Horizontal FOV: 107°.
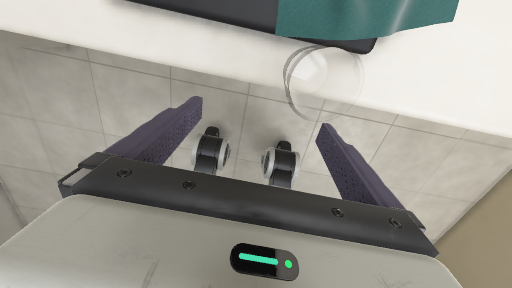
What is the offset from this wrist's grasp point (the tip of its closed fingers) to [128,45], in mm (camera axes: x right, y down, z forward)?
(-158, -92, 20)

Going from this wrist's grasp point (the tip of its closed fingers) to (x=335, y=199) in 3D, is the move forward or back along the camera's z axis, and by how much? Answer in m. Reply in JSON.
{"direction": "back", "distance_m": 0.125}

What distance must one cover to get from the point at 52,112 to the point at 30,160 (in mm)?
465

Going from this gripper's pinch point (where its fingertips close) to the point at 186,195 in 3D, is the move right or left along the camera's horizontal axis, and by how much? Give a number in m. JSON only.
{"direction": "left", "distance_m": 0.030}

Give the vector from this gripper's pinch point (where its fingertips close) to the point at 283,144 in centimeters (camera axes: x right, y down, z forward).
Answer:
(13.6, 2.8, 77.1)

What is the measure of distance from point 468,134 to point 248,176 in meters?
1.258

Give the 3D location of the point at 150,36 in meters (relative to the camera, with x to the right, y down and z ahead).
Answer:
(-0.123, -0.125, 0.222)

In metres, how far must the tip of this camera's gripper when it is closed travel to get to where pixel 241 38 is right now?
0.099

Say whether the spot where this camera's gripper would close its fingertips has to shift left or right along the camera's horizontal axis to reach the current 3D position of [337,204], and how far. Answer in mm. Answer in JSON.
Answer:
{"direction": "right", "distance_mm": 28}

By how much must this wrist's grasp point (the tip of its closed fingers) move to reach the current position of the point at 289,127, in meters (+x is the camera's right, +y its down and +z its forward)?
(0.182, -0.067, 0.858)

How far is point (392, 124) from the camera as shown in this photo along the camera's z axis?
3.387ft

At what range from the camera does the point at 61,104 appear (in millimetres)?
1054

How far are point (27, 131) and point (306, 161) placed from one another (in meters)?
1.698

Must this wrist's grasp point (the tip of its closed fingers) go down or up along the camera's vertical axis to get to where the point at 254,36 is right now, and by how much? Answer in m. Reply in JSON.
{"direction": "up", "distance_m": 0.097}

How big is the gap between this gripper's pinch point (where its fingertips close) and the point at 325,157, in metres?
0.076

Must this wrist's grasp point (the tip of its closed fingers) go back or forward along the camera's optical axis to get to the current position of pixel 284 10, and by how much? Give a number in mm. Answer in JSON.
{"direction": "back", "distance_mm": 21}

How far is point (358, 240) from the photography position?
0.066 meters

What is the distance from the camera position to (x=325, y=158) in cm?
17.7

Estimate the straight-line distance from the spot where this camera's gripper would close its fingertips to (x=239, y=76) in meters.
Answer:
0.074

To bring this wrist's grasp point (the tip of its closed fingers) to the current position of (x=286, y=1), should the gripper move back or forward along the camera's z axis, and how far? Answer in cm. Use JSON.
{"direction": "back", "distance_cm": 2.4}
